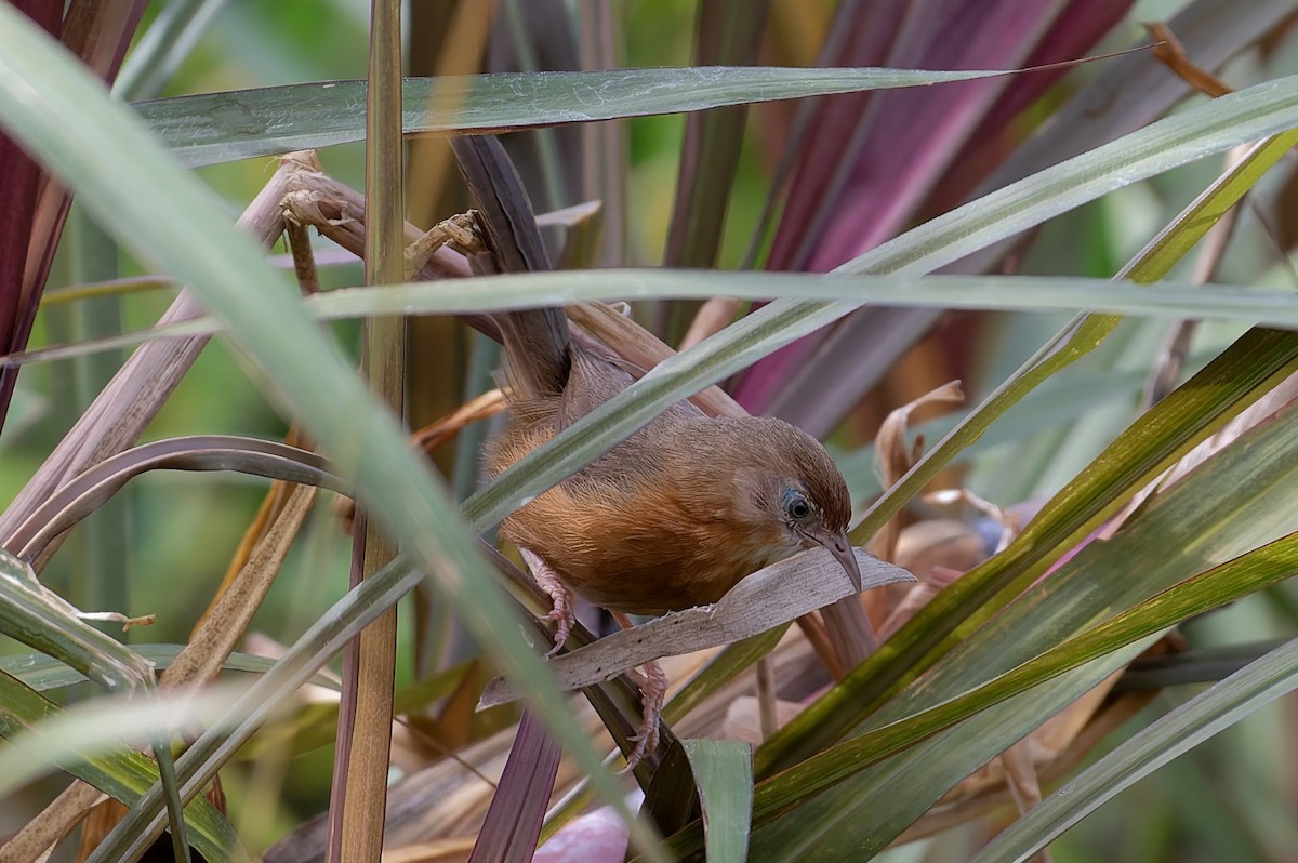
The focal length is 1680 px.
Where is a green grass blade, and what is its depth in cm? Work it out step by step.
Pixel: (486, 105)
Edges: (142, 118), (1011, 72)
Size in pixels = sqrt((1011 - 142)**2 + (118 - 72)**2) = 870 px
True size ~ 11.8 cm
Depth = focal length * true size / size in pixels = 1680 * 11.8 / 870 = 22.8 cm
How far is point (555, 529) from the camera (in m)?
0.33
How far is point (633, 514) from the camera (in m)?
0.33
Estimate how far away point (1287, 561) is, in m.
0.22
